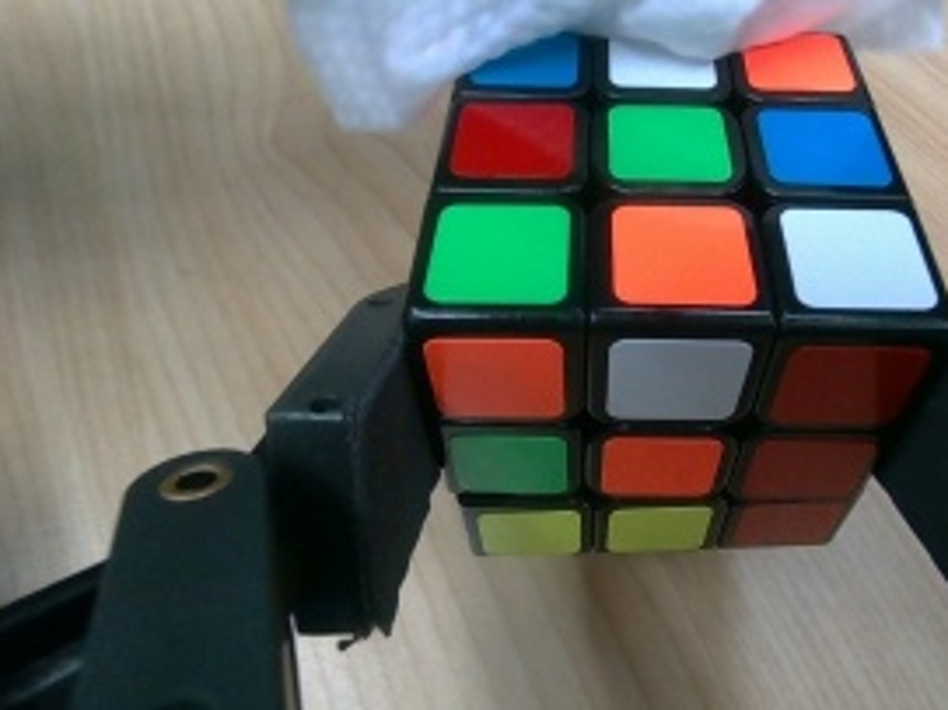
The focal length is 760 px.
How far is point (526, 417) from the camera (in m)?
0.078
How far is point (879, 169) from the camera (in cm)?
8.0
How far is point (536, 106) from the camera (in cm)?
8.6
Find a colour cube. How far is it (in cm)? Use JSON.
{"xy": [680, 320], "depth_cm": 6.8}
